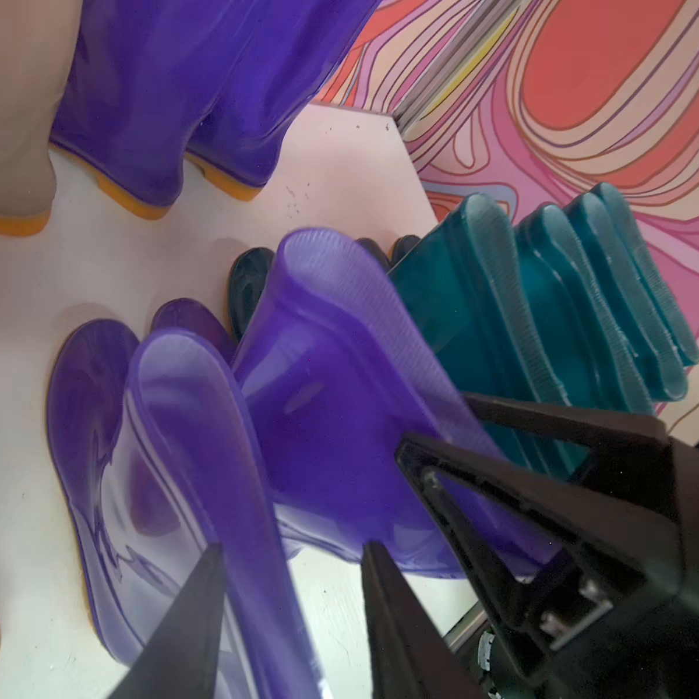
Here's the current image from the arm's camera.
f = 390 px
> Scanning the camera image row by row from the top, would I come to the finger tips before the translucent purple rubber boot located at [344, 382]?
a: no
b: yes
a
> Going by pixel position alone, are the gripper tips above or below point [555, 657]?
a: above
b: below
a
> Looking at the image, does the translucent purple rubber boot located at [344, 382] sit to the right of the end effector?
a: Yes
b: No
a
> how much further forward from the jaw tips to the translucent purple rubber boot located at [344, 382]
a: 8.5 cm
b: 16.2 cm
a
